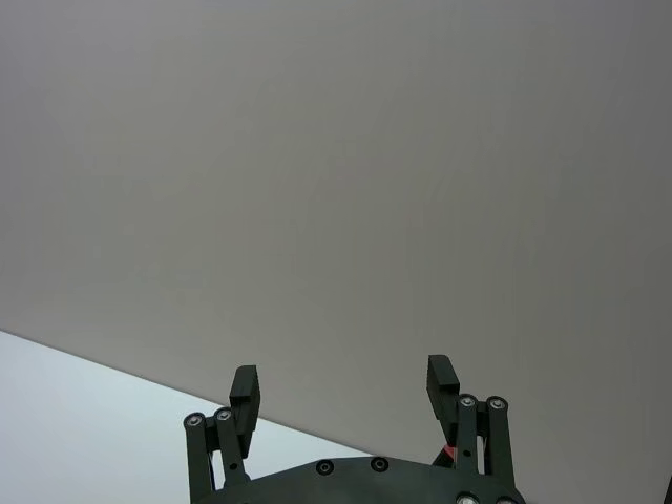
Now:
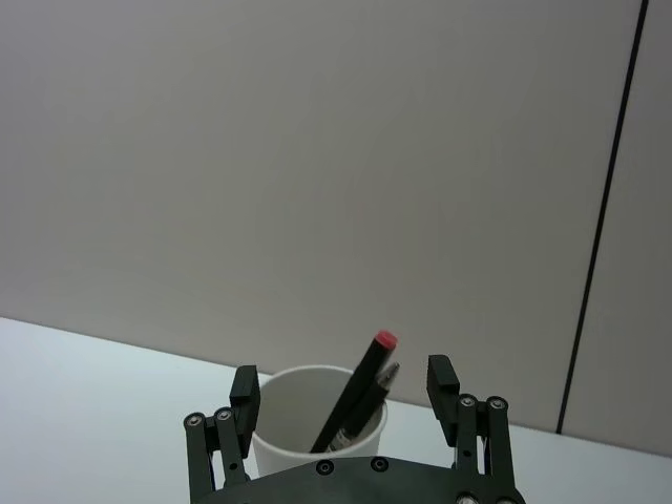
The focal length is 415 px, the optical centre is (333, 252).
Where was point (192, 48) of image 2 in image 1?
[240, 75]
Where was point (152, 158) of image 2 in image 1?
[192, 191]
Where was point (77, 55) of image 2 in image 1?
[119, 81]
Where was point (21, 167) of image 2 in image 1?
[60, 194]
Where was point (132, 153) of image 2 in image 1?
[172, 186]
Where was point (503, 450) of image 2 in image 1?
on the gripper
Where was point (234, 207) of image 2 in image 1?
[278, 250]
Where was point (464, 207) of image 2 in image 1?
[553, 269]
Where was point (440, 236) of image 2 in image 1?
[520, 301]
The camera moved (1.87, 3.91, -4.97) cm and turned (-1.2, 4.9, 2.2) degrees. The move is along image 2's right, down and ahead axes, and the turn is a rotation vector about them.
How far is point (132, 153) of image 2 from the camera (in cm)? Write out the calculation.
In image 1: (172, 186)
Lens distortion: small
With the camera's turn undone = (172, 186) rotated by (1.2, -4.9, -2.2) degrees = (126, 182)
Disparity in y = 182 - 153 = 29 px
Pixels from centre = 182 - 252 = -70 px
Depth = (focal length × move down - pixels from centre × move ahead) / disparity = (415 × 3.91 - (-70) × (-4.97)) / 29 = (1622.65 - 347.9) / 29 = 1274.75 / 29 = 44.0 cm
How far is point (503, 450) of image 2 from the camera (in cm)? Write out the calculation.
In image 1: it moves with the camera, so can't triangulate
Estimated depth ≈ 12.4 cm
